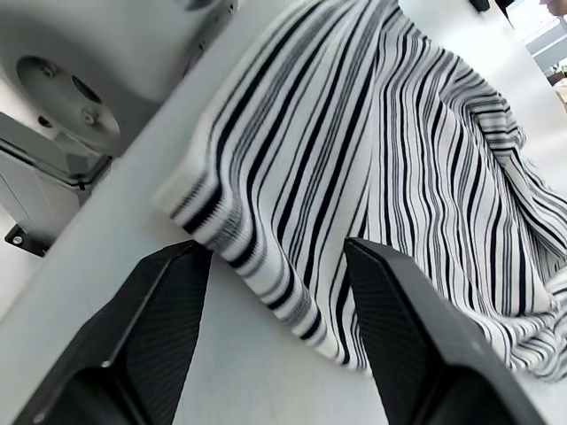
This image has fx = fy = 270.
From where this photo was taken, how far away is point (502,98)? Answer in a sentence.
Relative to the camera, point (502,98) sits at a depth of 23.6 cm.
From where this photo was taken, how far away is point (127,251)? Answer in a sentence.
Relative to the camera, point (127,251) sits at a depth of 8.8 cm.
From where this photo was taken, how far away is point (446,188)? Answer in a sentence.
Relative to the camera, point (446,188) sits at a depth of 18.6 cm.
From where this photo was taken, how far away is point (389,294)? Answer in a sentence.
Relative to the camera, point (389,294) sits at a depth of 6.5 cm.
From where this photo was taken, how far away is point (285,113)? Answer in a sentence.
Relative to the camera, point (285,113) sits at a depth of 11.7 cm.
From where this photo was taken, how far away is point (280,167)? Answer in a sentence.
Relative to the camera, point (280,167) sits at a depth of 11.2 cm.
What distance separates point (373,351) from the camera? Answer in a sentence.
Point (373,351) lies at roughly 7.6 cm from the camera.
